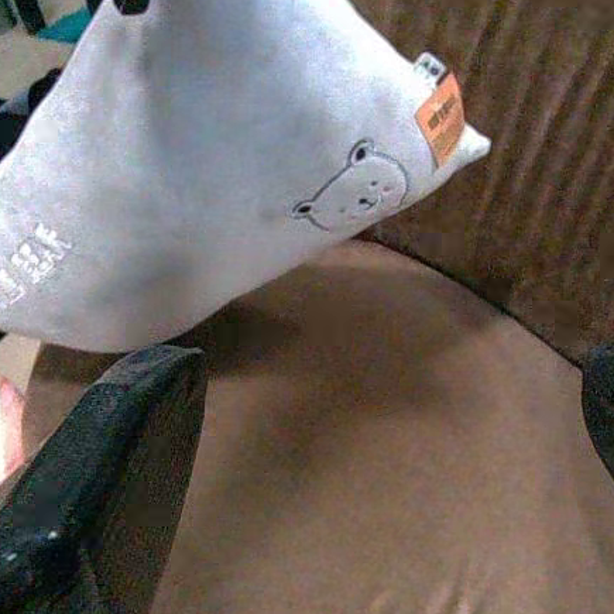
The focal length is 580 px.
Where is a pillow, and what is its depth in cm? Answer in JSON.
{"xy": [220, 133], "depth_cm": 33.7}
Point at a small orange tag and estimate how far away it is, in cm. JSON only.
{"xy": [441, 115], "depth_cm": 38.4}
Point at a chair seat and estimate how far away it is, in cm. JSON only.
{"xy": [402, 498], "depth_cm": 47.9}
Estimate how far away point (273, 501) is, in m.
0.474
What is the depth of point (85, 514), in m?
0.061
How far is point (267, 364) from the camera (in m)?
0.563
